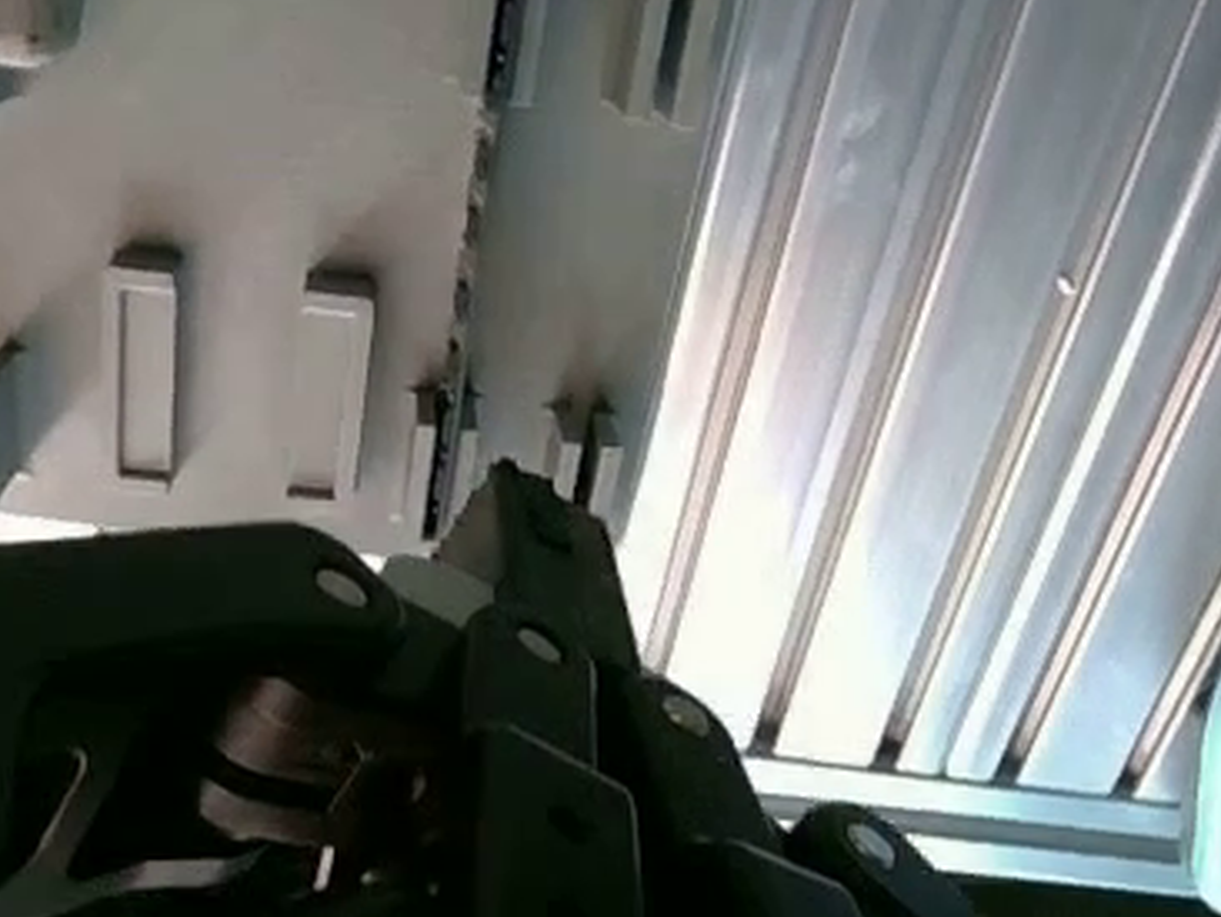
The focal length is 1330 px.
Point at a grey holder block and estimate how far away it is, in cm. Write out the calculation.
Position in the image: (665, 45)
Endpoints: (627, 24), (712, 41)
Span in pixels = √((712 − 627)² + (41 − 24)²) = 87 px
Actual span ≈ 1.8 cm
Distance from the camera = focal length × actual span / span in pixels = 1330 × 1.8 / 87 = 27.5 cm
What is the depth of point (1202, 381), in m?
0.345
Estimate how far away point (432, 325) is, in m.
0.330
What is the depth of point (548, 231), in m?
0.319
